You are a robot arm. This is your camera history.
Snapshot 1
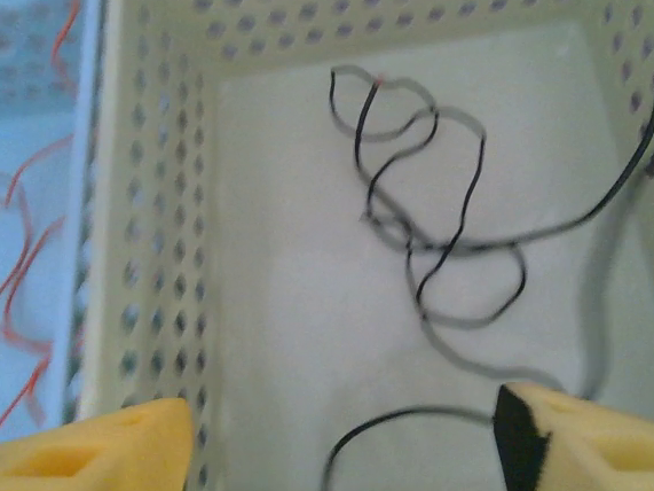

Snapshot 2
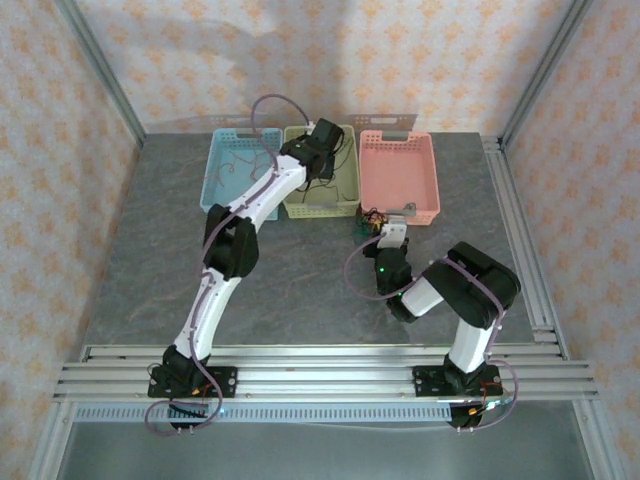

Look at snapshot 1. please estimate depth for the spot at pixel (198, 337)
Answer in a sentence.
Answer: Measured from the camera, the spot at pixel (198, 337) is 19.1 cm away.
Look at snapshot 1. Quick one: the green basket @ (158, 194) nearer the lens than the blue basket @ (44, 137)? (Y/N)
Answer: Y.
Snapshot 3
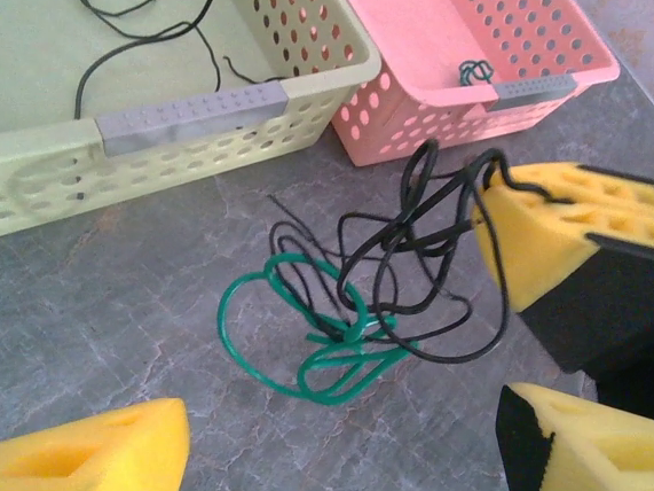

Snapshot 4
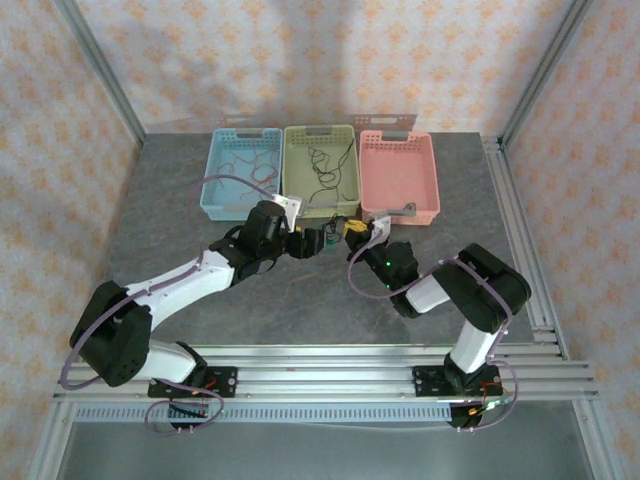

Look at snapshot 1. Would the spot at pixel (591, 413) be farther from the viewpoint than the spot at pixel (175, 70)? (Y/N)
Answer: N.
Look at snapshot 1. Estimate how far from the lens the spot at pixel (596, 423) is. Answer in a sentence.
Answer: Seen from the camera, the spot at pixel (596, 423) lies at a depth of 7.1 cm.
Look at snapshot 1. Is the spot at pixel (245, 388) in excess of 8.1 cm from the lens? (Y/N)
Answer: Y.
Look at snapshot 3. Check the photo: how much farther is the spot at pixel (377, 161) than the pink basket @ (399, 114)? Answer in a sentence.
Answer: Measured from the camera, the spot at pixel (377, 161) sits behind the pink basket @ (399, 114) by 5.5 cm.
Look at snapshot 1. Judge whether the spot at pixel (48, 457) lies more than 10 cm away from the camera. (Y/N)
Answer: N.
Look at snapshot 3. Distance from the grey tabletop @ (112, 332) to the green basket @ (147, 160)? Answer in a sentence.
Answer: The green basket @ (147, 160) and the grey tabletop @ (112, 332) sit about 8.3 cm from each other.
